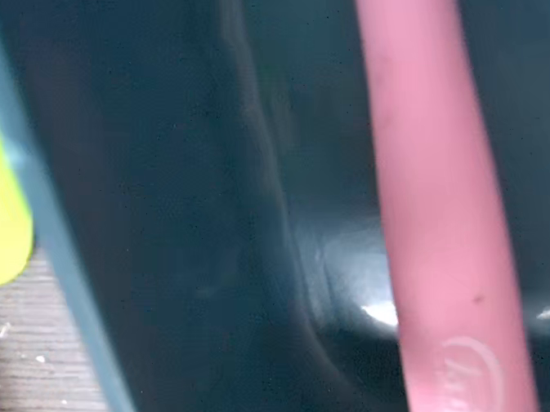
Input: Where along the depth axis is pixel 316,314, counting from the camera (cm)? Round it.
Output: Its depth is about 14 cm.
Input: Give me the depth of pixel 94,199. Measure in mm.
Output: It's 87 mm away.
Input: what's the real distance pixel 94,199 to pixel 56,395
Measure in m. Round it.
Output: Roughly 0.12 m.
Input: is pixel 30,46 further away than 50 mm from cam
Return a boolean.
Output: True
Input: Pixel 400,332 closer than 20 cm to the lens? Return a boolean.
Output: True
